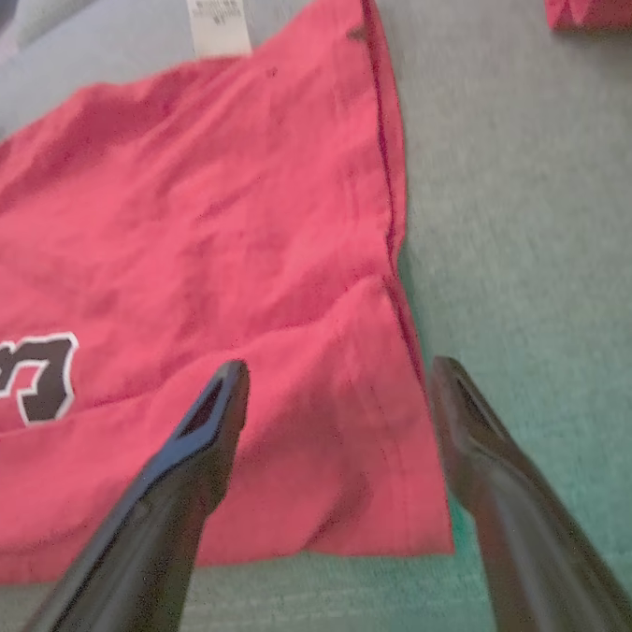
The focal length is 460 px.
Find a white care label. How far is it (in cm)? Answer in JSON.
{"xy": [219, 23], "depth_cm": 22.3}
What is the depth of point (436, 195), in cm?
16.2
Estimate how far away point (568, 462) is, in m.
0.130
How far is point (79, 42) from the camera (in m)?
0.317
